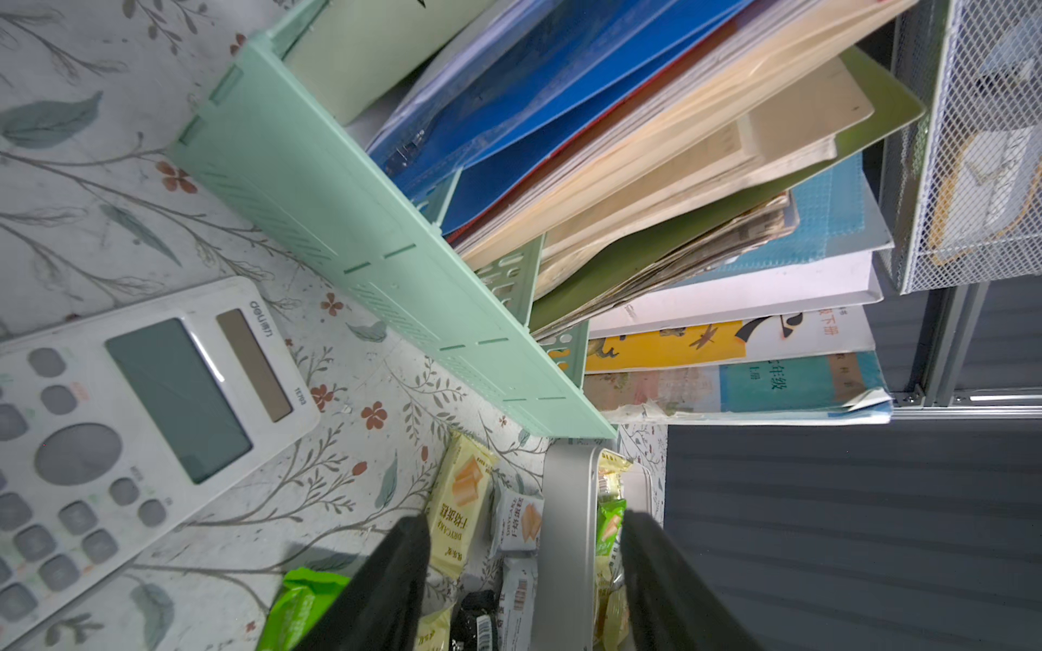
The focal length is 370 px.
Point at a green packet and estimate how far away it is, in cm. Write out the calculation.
Pixel: (609, 509)
Edges: (609, 554), (612, 501)
Apparent size = √((612 − 609)² + (554 − 501)²) = 53 px
Real size ≈ 5.9 cm
Depth = focal length × real size ÷ apparent size = 370 × 5.9 ÷ 53 = 41.2 cm
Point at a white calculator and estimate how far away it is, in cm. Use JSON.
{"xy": [153, 396], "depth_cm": 13.7}
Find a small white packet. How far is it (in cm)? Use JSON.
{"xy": [519, 509], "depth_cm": 30.9}
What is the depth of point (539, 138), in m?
0.176
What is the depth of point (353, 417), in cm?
21.6
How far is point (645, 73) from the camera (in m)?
0.140
